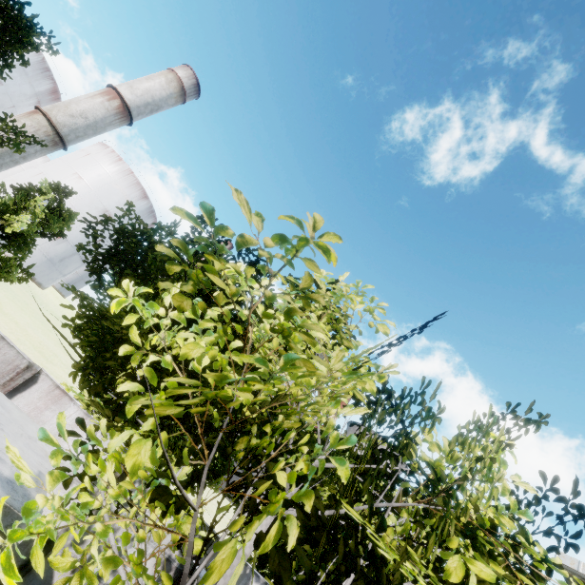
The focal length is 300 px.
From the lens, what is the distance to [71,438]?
6.22m

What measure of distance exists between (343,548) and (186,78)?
66.6 m

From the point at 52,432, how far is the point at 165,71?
6305 centimetres

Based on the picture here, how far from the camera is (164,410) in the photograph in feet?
5.59

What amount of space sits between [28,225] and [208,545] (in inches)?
555

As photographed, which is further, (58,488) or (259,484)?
(58,488)

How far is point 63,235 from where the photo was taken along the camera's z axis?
14146mm

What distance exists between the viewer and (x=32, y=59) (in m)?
73.1

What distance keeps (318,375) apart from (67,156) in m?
103

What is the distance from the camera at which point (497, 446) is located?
7.11 feet

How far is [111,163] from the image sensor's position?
7957cm

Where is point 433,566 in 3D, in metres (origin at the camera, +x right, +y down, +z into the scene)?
(1.85, 3.59, 3.99)

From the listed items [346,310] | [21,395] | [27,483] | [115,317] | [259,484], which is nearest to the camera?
[27,483]

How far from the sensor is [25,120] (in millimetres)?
40859

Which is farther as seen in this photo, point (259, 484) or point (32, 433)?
point (32, 433)

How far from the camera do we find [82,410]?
20.8 ft

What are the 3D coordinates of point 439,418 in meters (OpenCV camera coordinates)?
(1.43, 1.21, 2.93)

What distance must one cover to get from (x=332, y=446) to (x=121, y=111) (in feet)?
199

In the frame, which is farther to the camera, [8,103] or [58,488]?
[8,103]

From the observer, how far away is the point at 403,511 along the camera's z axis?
11.1 feet

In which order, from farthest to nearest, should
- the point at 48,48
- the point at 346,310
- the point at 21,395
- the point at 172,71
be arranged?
the point at 172,71 > the point at 48,48 > the point at 21,395 > the point at 346,310

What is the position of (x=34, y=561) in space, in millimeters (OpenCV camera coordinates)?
(-1127, 1179, 1345)

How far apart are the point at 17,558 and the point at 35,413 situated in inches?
103
